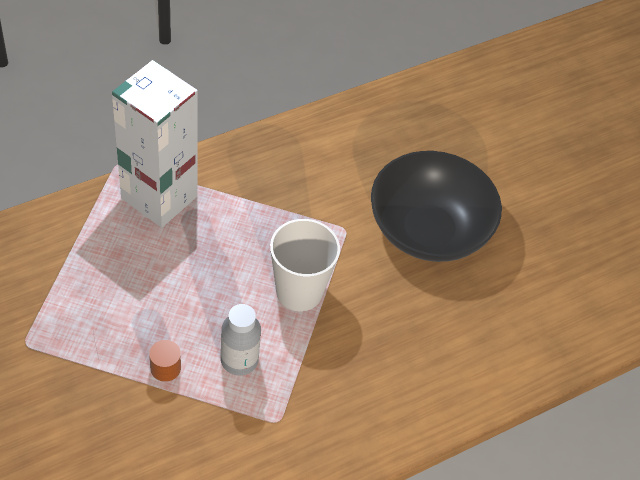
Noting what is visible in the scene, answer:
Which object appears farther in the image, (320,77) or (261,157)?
(320,77)

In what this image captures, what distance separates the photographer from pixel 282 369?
1.388 metres

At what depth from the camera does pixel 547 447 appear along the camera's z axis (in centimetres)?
229.0

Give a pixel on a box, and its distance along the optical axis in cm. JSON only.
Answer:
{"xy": [157, 142], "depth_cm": 135.3}

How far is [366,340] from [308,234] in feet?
0.476

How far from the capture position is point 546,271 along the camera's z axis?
1503mm

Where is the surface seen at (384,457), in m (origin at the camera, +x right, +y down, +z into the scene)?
(0.073, 0.245, 1.337)

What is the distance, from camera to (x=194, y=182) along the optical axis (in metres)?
1.491

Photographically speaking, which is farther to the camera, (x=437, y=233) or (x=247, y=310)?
(x=437, y=233)

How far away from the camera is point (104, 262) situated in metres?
1.453

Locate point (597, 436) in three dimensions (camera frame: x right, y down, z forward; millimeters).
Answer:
(540, 383, 2313)

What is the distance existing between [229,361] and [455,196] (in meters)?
0.388

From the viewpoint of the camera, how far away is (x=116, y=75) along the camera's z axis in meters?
2.745

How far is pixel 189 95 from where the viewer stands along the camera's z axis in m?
1.351

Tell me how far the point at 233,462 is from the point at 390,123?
21.40 inches

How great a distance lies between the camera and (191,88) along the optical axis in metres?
1.358

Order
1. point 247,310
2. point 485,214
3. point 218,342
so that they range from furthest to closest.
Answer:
point 485,214 → point 218,342 → point 247,310

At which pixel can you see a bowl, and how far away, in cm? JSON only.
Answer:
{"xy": [435, 205], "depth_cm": 154.4}

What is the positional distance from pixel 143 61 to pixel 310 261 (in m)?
1.460
